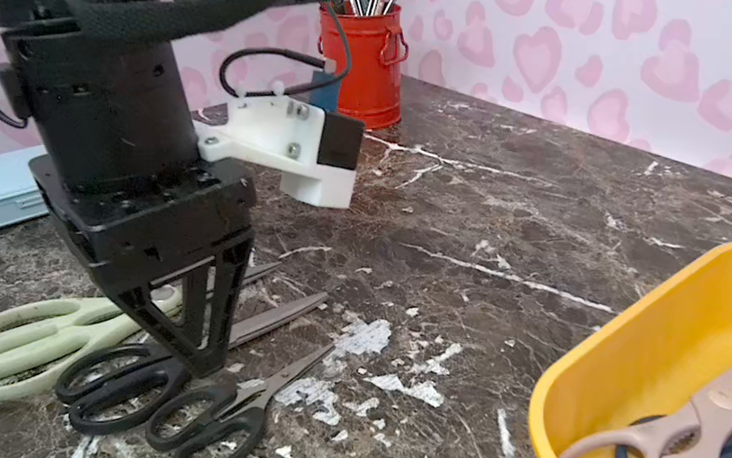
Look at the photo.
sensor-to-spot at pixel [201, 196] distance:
22.7 centimetres.
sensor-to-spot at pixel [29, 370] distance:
35.6 centimetres.
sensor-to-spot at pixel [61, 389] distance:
32.5 centimetres.
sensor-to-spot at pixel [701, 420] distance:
26.5 centimetres.
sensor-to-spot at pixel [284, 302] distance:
40.2 centimetres.
